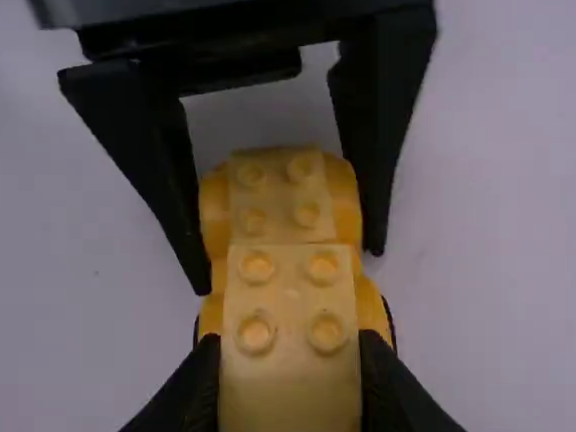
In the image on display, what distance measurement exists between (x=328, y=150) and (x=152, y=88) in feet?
0.297

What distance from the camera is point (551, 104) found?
18.7 cm

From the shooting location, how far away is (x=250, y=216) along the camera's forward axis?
126 millimetres

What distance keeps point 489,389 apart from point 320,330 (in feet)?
0.266

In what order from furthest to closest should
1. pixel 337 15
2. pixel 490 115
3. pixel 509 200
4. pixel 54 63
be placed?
pixel 54 63 > pixel 490 115 > pixel 509 200 > pixel 337 15

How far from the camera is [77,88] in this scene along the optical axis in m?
0.100

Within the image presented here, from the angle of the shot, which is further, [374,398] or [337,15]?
[337,15]

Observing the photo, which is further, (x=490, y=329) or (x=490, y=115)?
(x=490, y=115)

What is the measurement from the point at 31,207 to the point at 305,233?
0.440 feet

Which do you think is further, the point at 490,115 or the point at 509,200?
the point at 490,115

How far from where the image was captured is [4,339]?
15.2 centimetres

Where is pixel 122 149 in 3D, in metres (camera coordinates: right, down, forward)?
(-0.046, -0.018, 0.109)

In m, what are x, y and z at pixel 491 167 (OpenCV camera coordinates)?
(0.090, -0.022, 0.173)

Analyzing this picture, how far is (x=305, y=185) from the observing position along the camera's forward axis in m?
0.129

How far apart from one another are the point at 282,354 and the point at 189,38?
3.23 inches

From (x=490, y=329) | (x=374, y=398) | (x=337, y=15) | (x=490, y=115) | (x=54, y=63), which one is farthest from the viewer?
(x=54, y=63)

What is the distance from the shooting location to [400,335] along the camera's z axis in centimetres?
14.3

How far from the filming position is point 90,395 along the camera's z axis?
140 millimetres

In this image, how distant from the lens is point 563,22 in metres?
0.213

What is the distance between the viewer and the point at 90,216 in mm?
174

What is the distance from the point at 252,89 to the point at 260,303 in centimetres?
13.9

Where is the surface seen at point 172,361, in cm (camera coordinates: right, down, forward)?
(-4.2, 5.3, 14.4)

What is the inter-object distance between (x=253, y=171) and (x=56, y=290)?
97 mm
